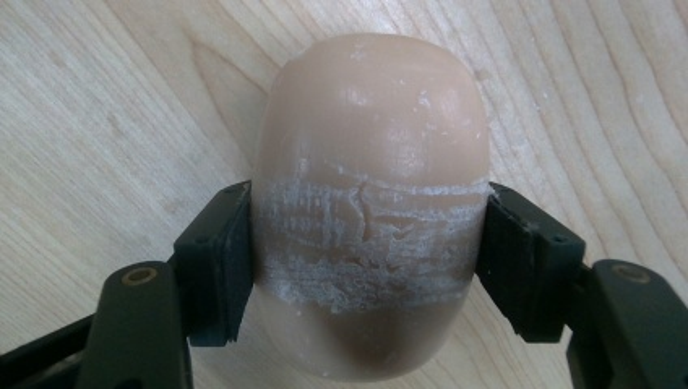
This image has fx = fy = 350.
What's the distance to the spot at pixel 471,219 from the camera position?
It's 7.9 cm away.

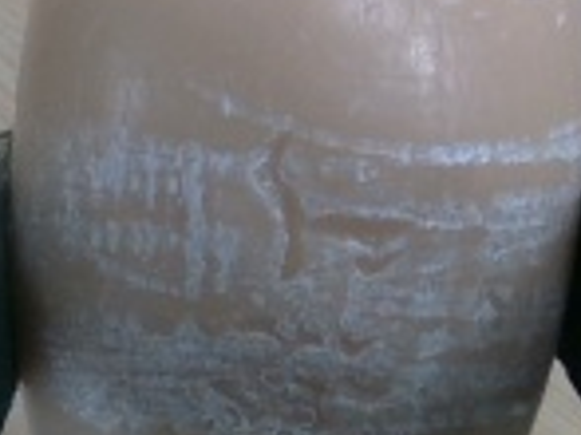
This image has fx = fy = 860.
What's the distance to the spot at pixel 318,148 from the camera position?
It's 7.0 cm away.

